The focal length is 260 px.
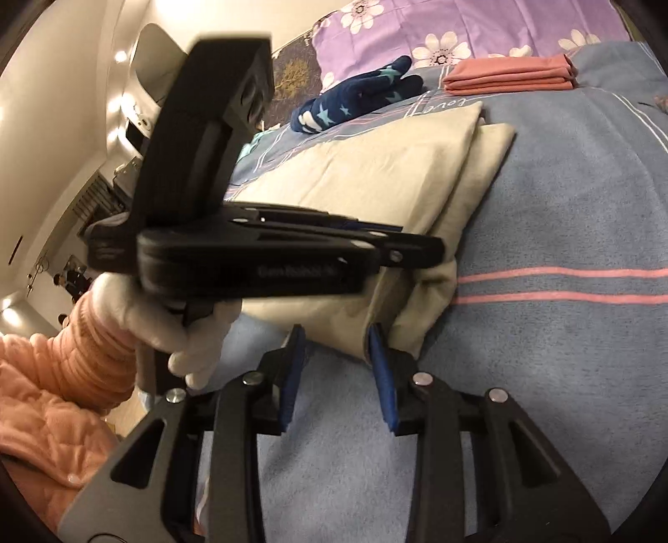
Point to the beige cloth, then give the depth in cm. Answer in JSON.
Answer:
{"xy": [375, 176], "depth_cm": 24.3}

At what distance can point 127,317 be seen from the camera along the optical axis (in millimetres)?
83

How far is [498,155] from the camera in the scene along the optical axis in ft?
0.518

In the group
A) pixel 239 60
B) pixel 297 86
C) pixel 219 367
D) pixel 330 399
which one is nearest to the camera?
pixel 239 60

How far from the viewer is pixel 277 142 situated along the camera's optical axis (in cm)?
80.5

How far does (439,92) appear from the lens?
32.8 cm

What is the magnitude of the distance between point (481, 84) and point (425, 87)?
249mm

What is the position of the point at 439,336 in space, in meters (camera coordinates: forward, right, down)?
(0.121, 0.054, 0.037)

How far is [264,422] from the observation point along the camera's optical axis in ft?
0.216

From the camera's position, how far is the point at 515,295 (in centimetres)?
10.5

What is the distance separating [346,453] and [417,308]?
0.085 metres

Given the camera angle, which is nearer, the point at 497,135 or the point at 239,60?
the point at 239,60

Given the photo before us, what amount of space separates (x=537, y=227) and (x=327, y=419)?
0.160 metres

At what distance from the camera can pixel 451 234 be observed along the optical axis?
0.146 m

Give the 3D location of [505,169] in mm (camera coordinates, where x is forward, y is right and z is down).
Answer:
(153, 128, -71)

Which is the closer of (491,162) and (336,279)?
(336,279)

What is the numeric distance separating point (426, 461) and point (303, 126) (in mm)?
716

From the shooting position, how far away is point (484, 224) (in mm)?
141
